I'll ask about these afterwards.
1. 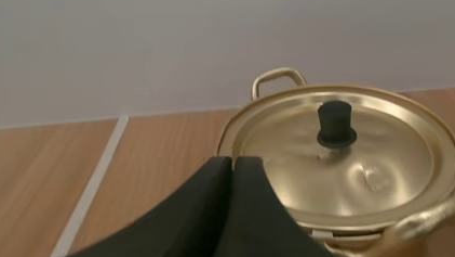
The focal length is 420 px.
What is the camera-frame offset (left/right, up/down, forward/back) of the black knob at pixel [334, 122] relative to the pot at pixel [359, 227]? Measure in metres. 0.005 meters to the left, then 0.047 meters up, then 0.061 meters forward
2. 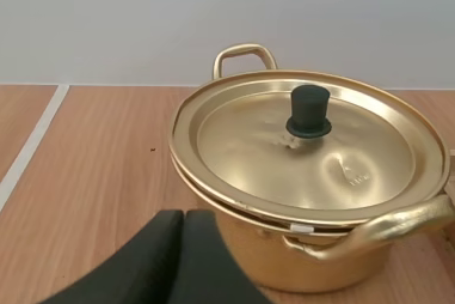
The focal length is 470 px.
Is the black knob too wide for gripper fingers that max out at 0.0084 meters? yep
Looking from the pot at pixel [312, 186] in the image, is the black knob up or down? up
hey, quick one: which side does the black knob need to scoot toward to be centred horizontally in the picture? left
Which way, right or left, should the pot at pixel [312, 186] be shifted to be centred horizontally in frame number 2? left
